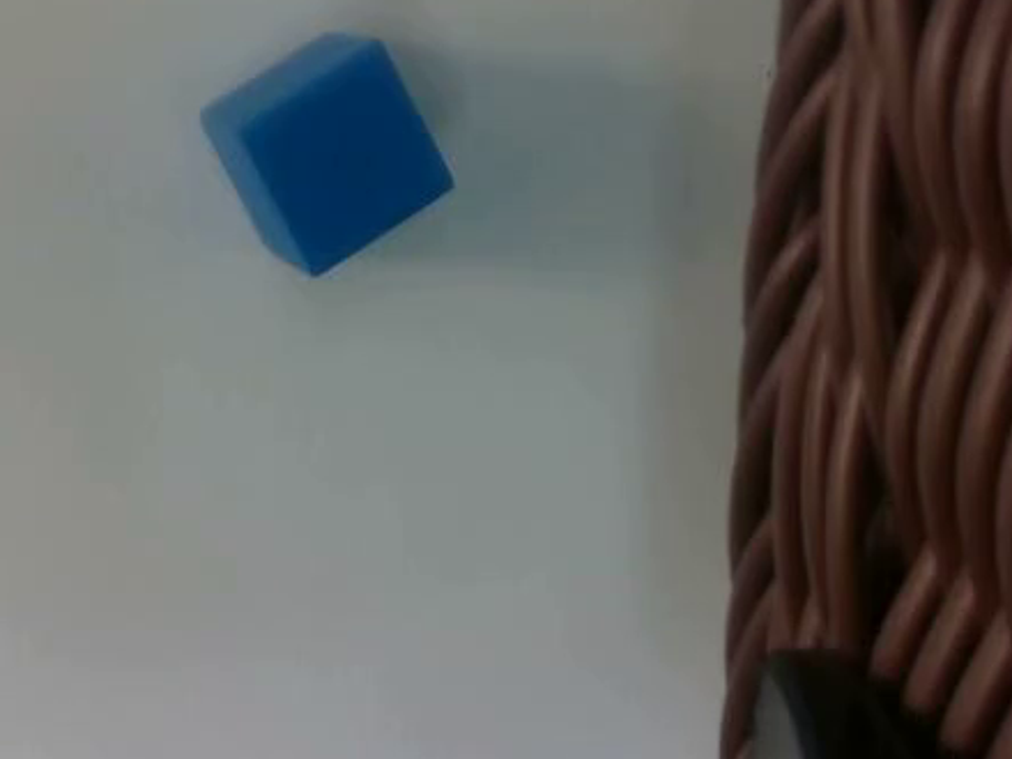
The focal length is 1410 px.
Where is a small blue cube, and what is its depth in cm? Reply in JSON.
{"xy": [327, 150], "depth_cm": 23.7}
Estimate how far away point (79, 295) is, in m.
0.256
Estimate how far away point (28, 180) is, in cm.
24.9
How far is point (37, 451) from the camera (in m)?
0.260
